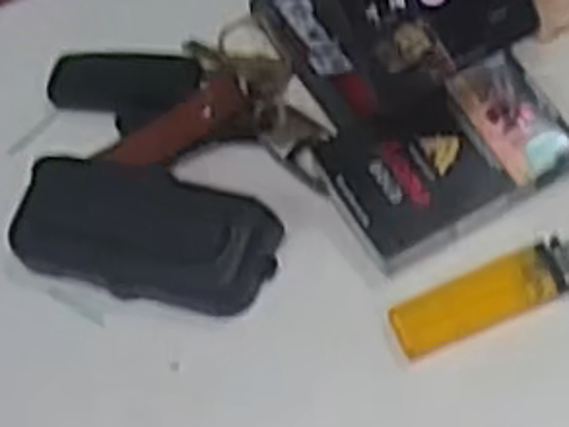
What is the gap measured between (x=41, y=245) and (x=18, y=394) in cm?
6.5

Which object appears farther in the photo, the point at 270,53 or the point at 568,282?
the point at 270,53

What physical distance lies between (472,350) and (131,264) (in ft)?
0.481

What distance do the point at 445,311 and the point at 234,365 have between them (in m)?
0.086

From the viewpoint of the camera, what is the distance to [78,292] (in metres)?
0.489

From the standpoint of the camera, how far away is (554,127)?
46.5 centimetres

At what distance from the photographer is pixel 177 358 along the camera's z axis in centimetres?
46.2

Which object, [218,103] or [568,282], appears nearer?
[568,282]

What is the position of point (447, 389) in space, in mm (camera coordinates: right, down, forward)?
(62, 67, 428)

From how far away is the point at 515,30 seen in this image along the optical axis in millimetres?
438

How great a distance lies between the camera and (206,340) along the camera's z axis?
1.525ft

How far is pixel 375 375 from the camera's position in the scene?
1.437 ft

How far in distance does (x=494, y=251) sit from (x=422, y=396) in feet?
0.220

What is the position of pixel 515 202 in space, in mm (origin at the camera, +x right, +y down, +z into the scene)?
(94, -5, 459)

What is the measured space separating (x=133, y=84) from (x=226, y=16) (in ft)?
0.192

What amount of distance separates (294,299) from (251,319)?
0.019 meters

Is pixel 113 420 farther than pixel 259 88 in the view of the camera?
No

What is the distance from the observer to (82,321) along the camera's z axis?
483mm

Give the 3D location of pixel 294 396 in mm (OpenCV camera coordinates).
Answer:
(4, 71, 441)

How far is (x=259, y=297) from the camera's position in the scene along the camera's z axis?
0.469 m

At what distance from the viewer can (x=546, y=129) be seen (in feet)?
1.524
